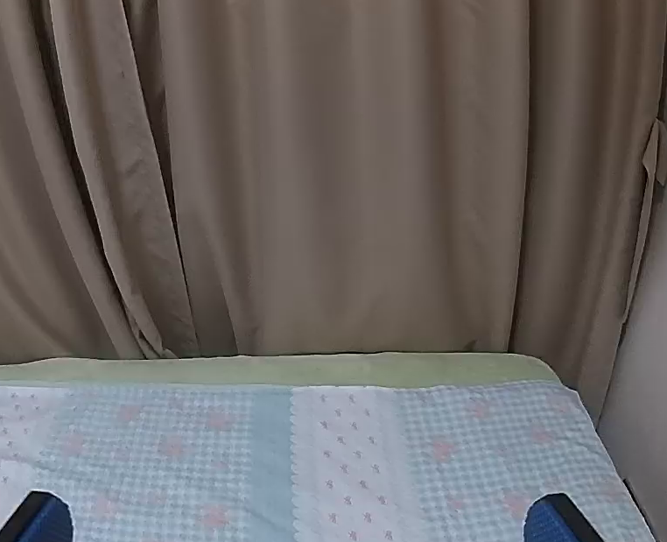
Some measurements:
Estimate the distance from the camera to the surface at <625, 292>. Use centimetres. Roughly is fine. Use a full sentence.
From the viewpoint of this photo, the surface at <625, 292> is 89 centimetres away.

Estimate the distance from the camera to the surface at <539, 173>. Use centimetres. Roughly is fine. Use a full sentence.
From the viewpoint of this photo, the surface at <539, 173> is 88 centimetres away.

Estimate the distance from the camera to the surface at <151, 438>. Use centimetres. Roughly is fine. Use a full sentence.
From the viewpoint of this photo, the surface at <151, 438> is 77 centimetres away.

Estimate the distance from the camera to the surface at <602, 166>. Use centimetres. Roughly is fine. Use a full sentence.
From the viewpoint of this photo, the surface at <602, 166> is 85 centimetres away.

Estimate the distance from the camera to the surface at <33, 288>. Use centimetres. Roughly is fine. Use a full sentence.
From the viewpoint of this photo, the surface at <33, 288> is 90 centimetres away.

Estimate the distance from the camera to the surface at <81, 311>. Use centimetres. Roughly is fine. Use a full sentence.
From the viewpoint of this photo, the surface at <81, 311> is 96 centimetres away.

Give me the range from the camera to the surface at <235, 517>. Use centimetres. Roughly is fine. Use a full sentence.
The image puts the surface at <235, 517> at a depth of 65 centimetres.

